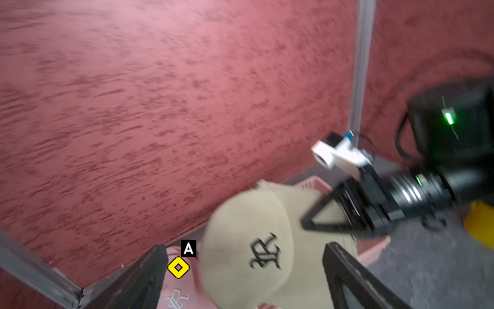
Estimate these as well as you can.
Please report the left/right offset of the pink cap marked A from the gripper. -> 164 mm left
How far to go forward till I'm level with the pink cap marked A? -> roughly 203 mm
